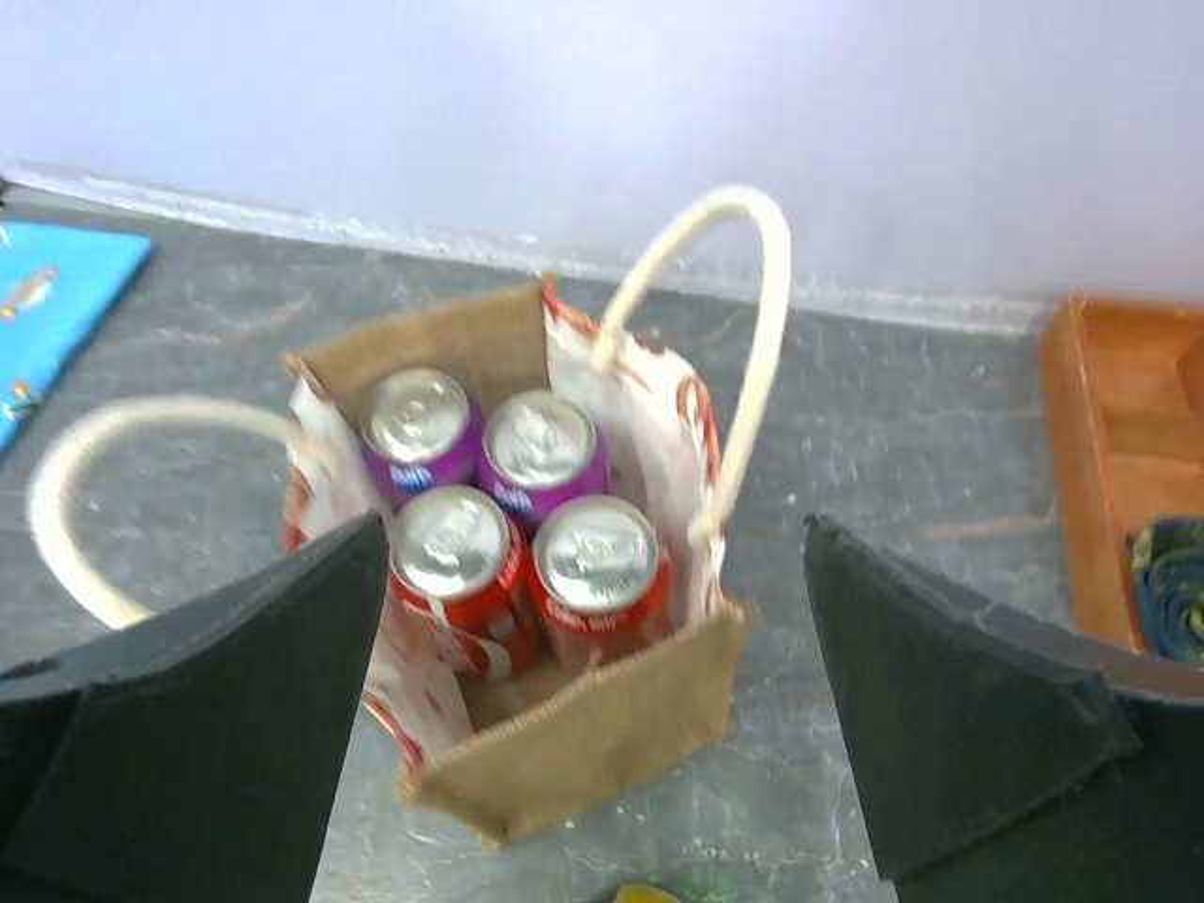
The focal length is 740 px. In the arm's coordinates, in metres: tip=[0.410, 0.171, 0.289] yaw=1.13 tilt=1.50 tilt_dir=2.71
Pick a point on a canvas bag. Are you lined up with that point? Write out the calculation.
Canvas bag: at (516, 753)
Going straight down, the gripper lands at: (629, 791)
Error right in the image ≈ -0.038 m
Error up in the image ≈ -0.008 m (measured in the arm's xy plane; from this camera angle, the point appears above the landing spot)
Image right, in the arm's axes = (cos(yaw), sin(yaw)) = (cos(1.13), sin(1.13)) = (0.427, 0.904)
Image up, in the arm's axes = (-sin(yaw), cos(yaw)) = (-0.904, 0.427)
Move = error right * image right + error up * image up = -0.038 * (0.427, 0.904) + (-0.008) * (-0.904, 0.427) = (-0.009, -0.038) m
New position = tip + move = (0.410, 0.171) + (-0.009, -0.038) = (0.401, 0.133) m
Length of the move = sqrt((-0.009)^2 + (-0.038)^2) = 0.039 m
Lined up (within 0.02 m)? 0.039 >= 0.02, so no
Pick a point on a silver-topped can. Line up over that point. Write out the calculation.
Silver-topped can: at (420, 422)
Going straight down, the gripper lands at: (629, 791)
Error right in the image ≈ -0.098 m
Error up in the image ≈ 0.152 m
Image right, in the arm's axes = (cos(yaw), sin(yaw)) = (cos(1.13), sin(1.13)) = (0.427, 0.904)
Image up, in the arm's axes = (-sin(yaw), cos(yaw)) = (-0.904, 0.427)
Move = error right * image right + error up * image up = -0.098 * (0.427, 0.904) + 0.152 * (-0.904, 0.427) = (-0.179, -0.024) m
New position = tip + move = (0.410, 0.171) + (-0.179, -0.024) = (0.231, 0.147) m
Length of the move = sqrt((-0.179)^2 + (-0.024)^2) = 0.181 m
Lined up already (within 0.02 m)? 0.181 >= 0.02, so no
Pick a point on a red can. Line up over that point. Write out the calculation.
Red can: at (599, 563)
Going straight down, the gripper lands at: (629, 791)
Error right in the image ≈ -0.009 m
Error up in the image ≈ 0.073 m
Image right, in the arm's axes = (cos(yaw), sin(yaw)) = (cos(1.13), sin(1.13)) = (0.427, 0.904)
Image up, in the arm's axes = (-sin(yaw), cos(yaw)) = (-0.904, 0.427)
Move = error right * image right + error up * image up = -0.009 * (0.427, 0.904) + 0.073 * (-0.904, 0.427) = (-0.070, 0.023) m
New position = tip + move = (0.410, 0.171) + (-0.070, 0.023) = (0.340, 0.194) m
Length of the move = sqrt((-0.070)^2 + 0.023^2) = 0.074 m
Lined up already (within 0.02 m)? 0.074 >= 0.02, so no
